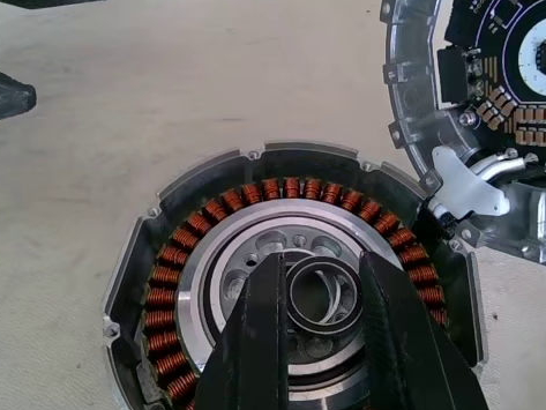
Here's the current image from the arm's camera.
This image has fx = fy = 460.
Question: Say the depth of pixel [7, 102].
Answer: 110 mm.

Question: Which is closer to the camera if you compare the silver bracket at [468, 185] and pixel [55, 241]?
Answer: The silver bracket at [468, 185].

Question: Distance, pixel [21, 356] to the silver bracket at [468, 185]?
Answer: 123 mm.

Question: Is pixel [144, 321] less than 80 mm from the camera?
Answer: Nope.

